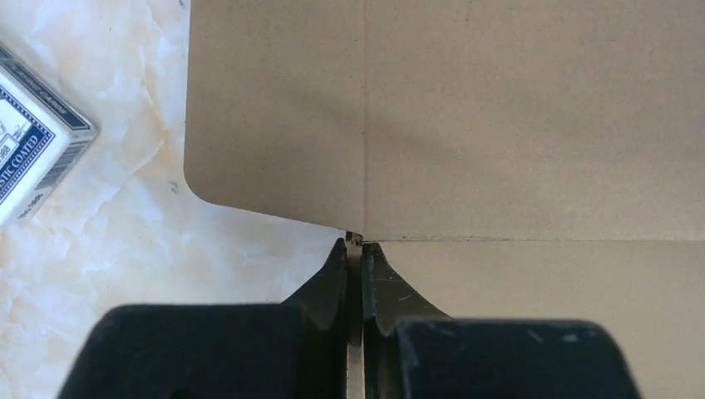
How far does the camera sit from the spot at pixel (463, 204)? The depth is 12.5 cm.
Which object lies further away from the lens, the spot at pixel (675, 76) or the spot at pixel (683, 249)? the spot at pixel (683, 249)
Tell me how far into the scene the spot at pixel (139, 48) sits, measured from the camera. Roughly 17.0 cm from the viewpoint.
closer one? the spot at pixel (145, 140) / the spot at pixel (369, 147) The spot at pixel (369, 147), by the look of it.
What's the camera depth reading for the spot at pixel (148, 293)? Around 20.0 cm.
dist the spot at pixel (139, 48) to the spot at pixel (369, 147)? The distance is about 13.0 cm.
